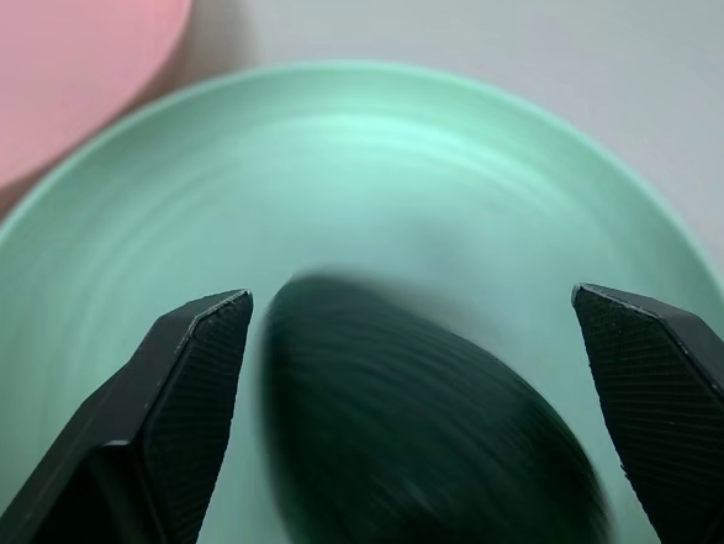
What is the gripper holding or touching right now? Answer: Nothing, as far as can be seen
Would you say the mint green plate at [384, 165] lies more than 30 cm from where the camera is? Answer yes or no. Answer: no
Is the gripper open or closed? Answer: The gripper is open, with its two fingers spread apart.
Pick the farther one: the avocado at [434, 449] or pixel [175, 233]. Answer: pixel [175, 233]
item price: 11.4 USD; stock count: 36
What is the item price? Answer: 11.4 USD
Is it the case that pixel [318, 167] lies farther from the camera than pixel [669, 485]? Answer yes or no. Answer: yes
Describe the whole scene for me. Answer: A dark green, rounded object that looks like an avocado sits on a mint green plate, blurred in the view, with a black gripper finger on either side. Part of a pink plate shows in the top left corner. Both plates rest on a pale, plain surface.
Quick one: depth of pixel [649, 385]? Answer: 7.6 cm
